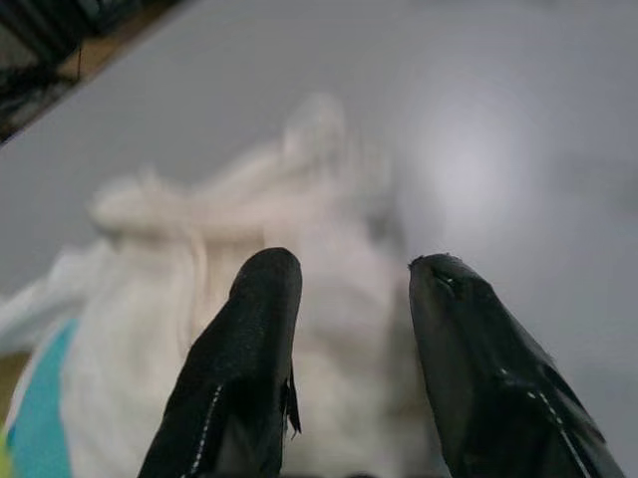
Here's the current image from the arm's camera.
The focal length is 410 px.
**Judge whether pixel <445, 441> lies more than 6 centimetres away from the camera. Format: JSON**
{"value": true}

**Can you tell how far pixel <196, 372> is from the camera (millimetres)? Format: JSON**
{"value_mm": 62}

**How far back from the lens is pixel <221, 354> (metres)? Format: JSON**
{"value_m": 0.063}

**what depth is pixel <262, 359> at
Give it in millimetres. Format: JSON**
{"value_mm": 62}

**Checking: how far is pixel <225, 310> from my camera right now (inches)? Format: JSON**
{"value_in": 2.8}

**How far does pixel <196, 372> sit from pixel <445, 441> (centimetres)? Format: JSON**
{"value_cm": 4.6}

